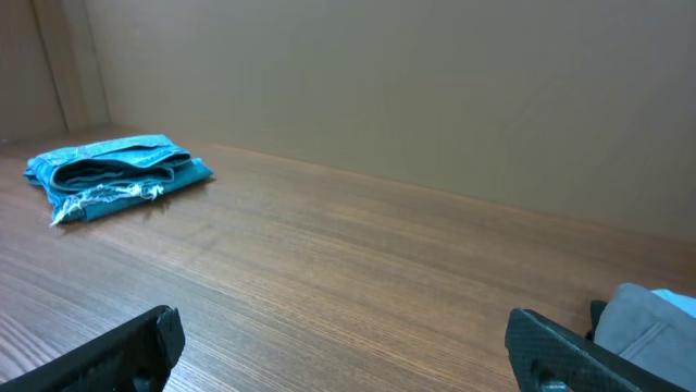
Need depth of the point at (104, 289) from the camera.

36.6 centimetres

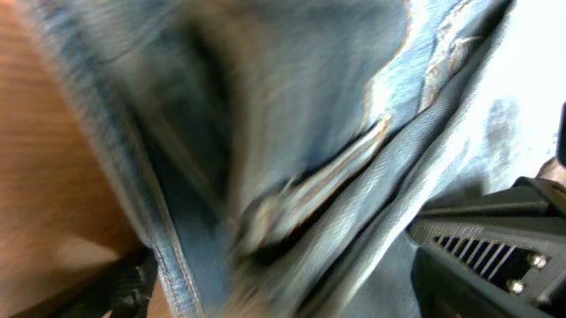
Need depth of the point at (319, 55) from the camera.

10.7 centimetres

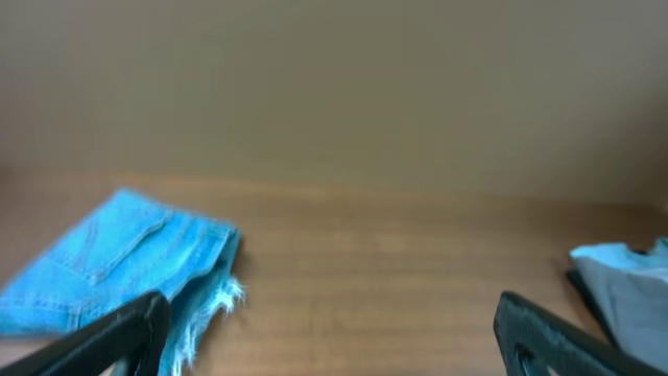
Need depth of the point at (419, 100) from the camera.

61.3 centimetres

